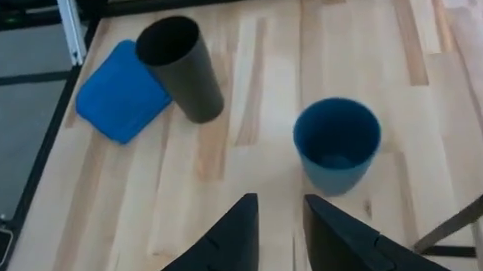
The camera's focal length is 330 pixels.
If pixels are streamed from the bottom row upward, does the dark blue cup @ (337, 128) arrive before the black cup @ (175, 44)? yes
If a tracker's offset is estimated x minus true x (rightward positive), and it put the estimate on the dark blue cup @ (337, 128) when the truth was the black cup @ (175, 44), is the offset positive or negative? positive
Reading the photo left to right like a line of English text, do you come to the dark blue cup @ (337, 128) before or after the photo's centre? after
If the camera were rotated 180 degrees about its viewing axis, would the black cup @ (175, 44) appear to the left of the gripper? no
